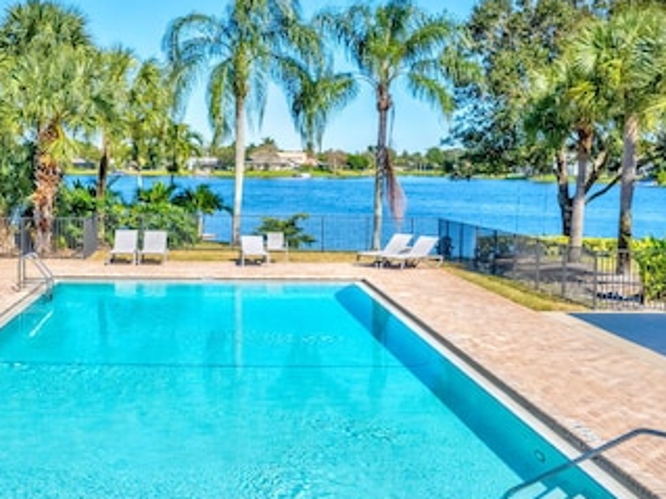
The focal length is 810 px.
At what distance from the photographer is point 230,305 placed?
1654cm

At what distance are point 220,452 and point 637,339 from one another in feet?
24.3

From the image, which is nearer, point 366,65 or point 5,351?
point 5,351

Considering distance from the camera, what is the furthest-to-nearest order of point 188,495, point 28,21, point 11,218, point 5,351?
point 28,21 > point 11,218 > point 5,351 > point 188,495

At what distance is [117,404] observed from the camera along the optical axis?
376 inches

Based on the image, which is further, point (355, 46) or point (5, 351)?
point (355, 46)

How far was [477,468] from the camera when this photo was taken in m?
7.99

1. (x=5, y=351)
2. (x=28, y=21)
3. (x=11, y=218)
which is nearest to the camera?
(x=5, y=351)

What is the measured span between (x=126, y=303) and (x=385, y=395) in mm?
7538

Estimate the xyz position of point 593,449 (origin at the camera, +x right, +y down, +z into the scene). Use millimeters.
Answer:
(2095, 1629, 7080)

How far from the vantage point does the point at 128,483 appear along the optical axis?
23.4ft

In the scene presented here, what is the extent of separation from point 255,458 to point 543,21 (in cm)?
2680

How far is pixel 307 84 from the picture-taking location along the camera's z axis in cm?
2309

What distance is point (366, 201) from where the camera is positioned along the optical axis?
259 ft

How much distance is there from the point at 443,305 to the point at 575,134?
10.3 meters

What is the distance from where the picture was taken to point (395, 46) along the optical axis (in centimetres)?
2272

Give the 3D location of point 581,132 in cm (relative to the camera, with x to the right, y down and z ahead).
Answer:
(644, -310, 2247)

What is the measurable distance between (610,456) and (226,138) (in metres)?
17.6

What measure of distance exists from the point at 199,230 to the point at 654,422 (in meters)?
17.4

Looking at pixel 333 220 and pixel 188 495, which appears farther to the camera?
pixel 333 220

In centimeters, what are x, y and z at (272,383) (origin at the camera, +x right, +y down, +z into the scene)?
(-82, 177, 1086)

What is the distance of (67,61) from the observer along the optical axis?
64.4ft

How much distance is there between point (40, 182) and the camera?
66.5 ft
